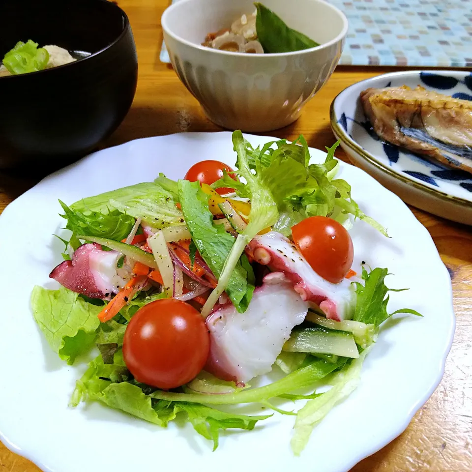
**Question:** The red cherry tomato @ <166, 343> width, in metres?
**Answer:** 0.028

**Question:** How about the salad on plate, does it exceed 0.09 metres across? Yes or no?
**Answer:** Yes.

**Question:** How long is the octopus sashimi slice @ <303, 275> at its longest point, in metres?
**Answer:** 0.043

